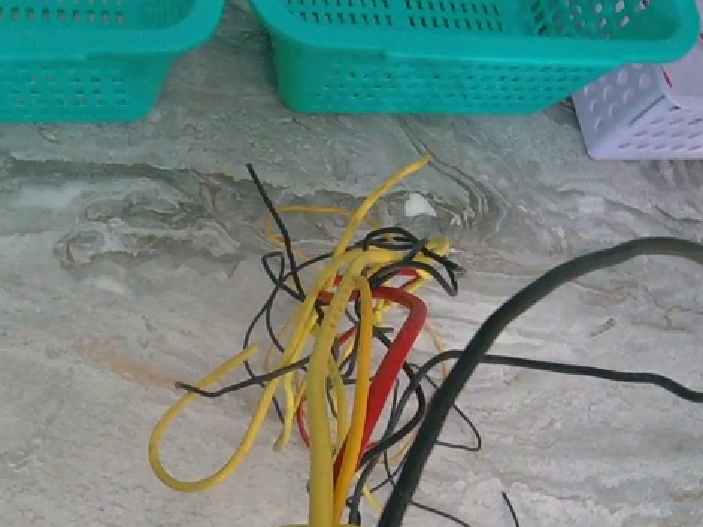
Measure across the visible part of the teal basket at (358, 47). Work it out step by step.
True size: about 23.5 cm
Edge pixels: (273, 47), (691, 47)
Size in the image = 691 - 273 = 418 px
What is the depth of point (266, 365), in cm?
33.6
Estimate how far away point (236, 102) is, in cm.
37.9
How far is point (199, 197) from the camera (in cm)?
35.6
